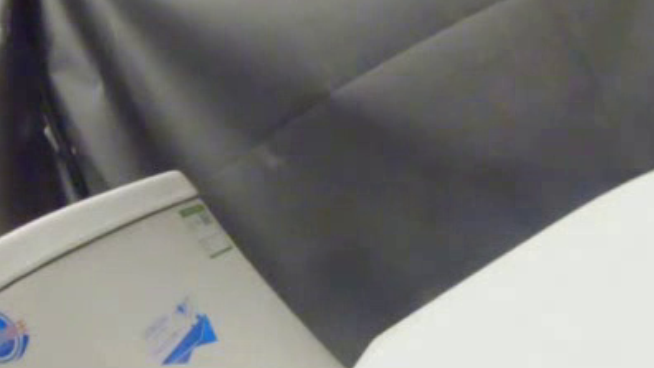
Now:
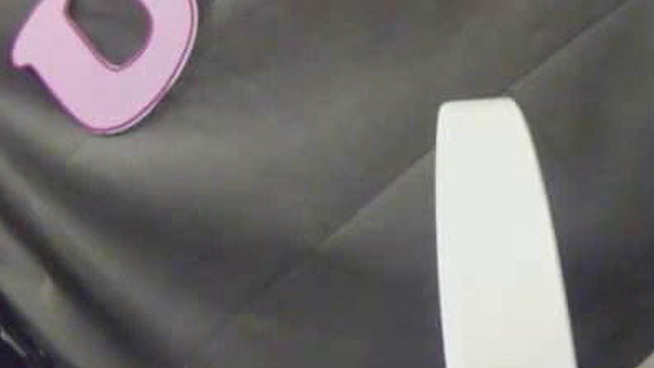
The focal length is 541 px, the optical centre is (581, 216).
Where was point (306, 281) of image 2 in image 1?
[312, 130]
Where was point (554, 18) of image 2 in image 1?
out of view
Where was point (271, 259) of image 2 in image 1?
[289, 105]
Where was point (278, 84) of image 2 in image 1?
out of view
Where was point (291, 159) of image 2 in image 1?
[329, 17]
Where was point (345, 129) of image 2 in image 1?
out of view
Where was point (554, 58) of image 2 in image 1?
out of view
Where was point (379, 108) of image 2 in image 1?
out of view
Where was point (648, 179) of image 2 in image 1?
out of view
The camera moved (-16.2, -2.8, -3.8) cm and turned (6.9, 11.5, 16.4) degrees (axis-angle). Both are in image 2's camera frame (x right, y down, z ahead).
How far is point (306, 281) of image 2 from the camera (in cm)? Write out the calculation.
Match in image 1: (312, 130)
Lens distortion: too large to triangulate
Estimated depth ~ 64.5 cm
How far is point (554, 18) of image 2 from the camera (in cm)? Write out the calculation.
Match in image 1: out of view, so can't triangulate
Estimated depth ~ 65.2 cm
